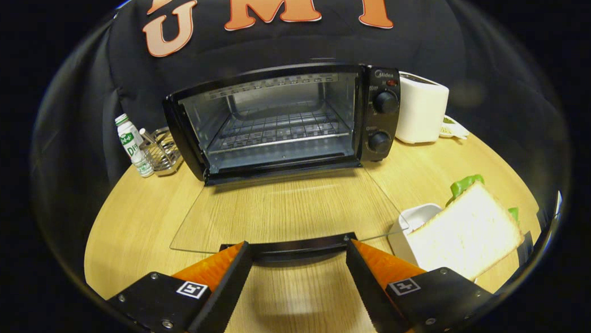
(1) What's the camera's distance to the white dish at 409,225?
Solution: 16.5 cm
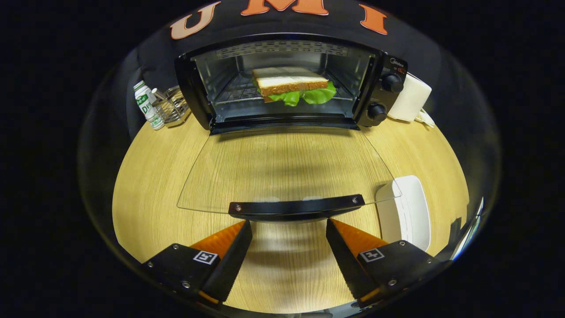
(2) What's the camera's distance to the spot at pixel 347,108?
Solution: 22.7 cm
